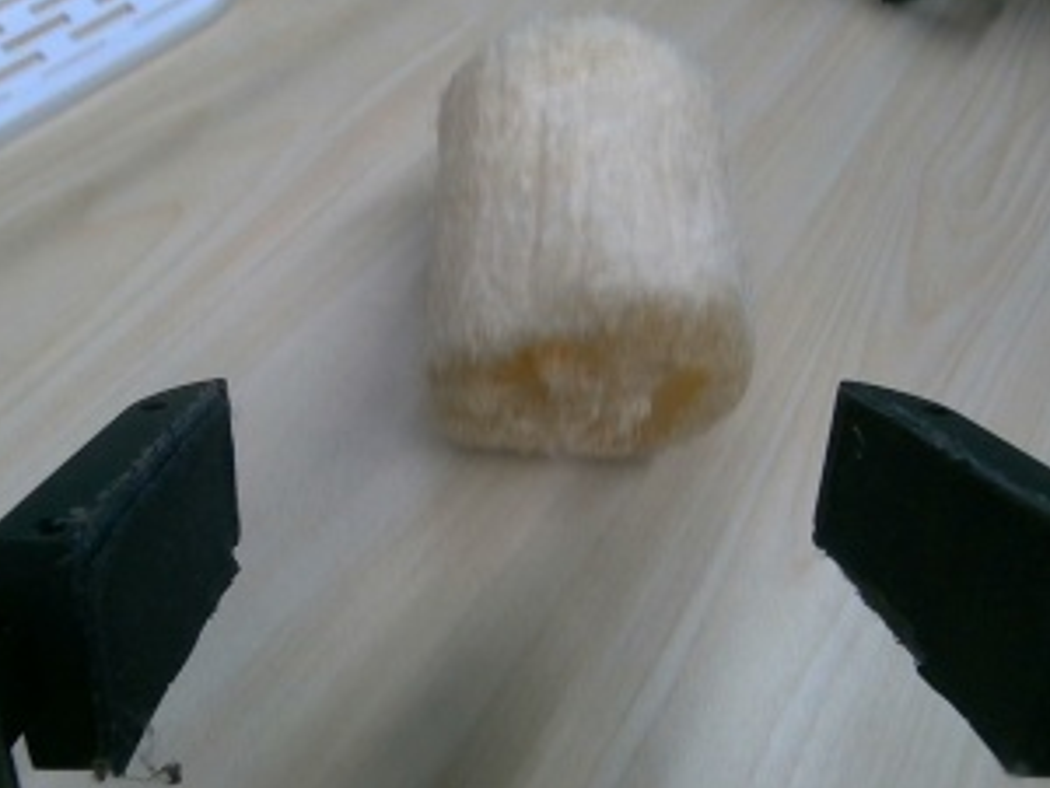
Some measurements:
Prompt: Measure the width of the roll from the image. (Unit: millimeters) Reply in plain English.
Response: Somewhere near 53 mm.

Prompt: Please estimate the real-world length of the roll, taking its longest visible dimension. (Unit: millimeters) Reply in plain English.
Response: Around 87 mm, longest side.

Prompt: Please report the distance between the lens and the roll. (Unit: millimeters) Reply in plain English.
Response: That's 121 mm.

